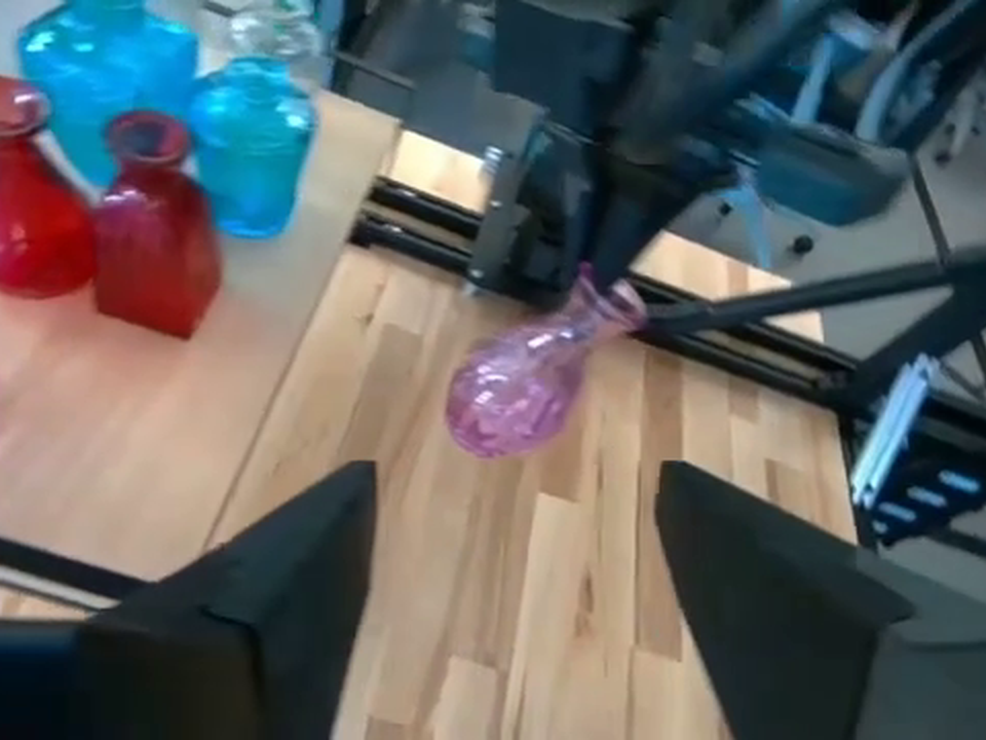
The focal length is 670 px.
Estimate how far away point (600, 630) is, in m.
0.50
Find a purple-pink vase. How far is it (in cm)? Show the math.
Position in the image: (514, 389)
Edge pixels: (468, 451), (594, 288)
Span in pixels = sqrt((594 - 468)**2 + (451 - 288)**2) = 206 px
True span ~ 10.0 cm
Distance = focal length * true span / span in pixels = 670 * 10.0 / 206 = 32.5 cm
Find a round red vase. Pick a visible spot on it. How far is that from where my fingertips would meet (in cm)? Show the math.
Where the fingertips would meet: pixel (528, 492), depth ~ 11.0 cm
Round red vase: pixel (21, 223), depth ~ 31.8 cm
Ahead = object depth - fingertip depth = 31.8 - 11.0 = 20.8 cm
Right of the fingertips ~ -22.4 cm
Down from the fingertips ~ -9.3 cm
Distance = sqrt(ahead**2 + right**2 + down**2) = sqrt(20.8**2 + (-22.4)**2 + (-9.3)**2) = 32.0 cm
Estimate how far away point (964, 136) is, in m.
3.22
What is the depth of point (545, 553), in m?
0.52
